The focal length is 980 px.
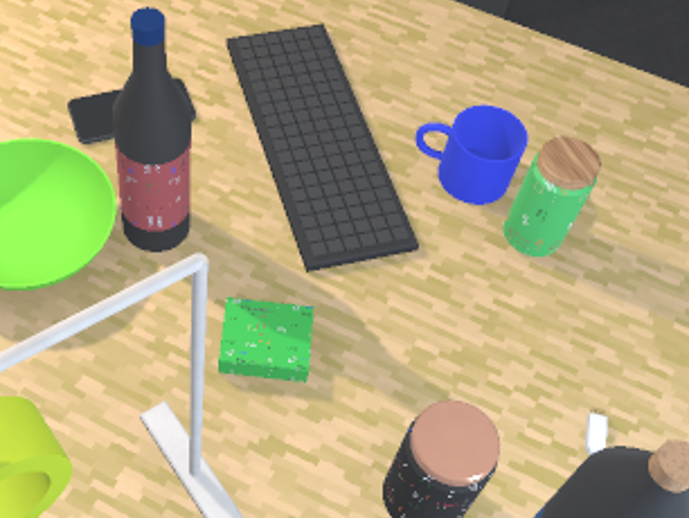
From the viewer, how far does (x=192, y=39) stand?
1255 mm

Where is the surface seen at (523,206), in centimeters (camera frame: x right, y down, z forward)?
(18.9, -5.6, 107.9)

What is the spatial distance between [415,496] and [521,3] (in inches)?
84.98

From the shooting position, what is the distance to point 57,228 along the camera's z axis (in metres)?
1.060

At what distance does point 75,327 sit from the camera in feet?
1.899

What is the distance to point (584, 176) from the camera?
1024 millimetres

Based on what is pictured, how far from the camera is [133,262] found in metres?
1.054

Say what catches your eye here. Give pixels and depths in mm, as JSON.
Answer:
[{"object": "mug", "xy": [482, 140], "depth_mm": 1191}, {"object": "jar", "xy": [440, 467], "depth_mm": 818}, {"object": "bottle", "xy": [151, 143], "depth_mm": 916}]

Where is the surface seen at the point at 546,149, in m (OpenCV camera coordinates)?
(0.204, -0.111, 1.038)

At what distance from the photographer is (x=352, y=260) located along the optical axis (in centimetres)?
108.4

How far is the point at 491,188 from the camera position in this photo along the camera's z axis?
1.140m

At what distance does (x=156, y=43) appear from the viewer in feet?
2.778

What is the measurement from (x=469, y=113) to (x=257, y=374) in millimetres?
396
